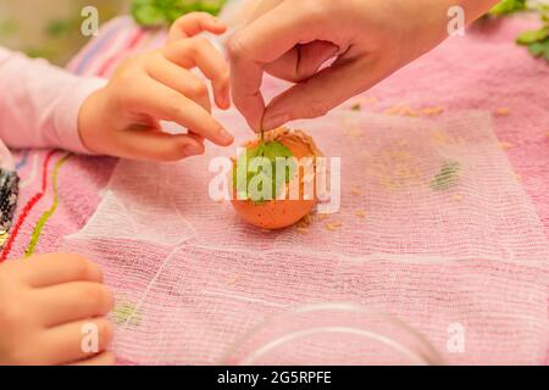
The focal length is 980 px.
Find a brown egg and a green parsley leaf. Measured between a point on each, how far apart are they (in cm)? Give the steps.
Brown egg: at (283, 206), depth ≈ 46.4 cm
Green parsley leaf: at (256, 168), depth ≈ 46.8 cm
Gap in the image plane ≈ 2.2 cm
Depth gap = 46.8 − 46.4 = 0.4 cm
Distance = √(gap in the image plane² + depth gap²) = √(2.2² + 0.4²) = 2.2 cm
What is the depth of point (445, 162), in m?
0.50
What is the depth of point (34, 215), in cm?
49.9
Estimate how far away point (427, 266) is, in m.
0.45
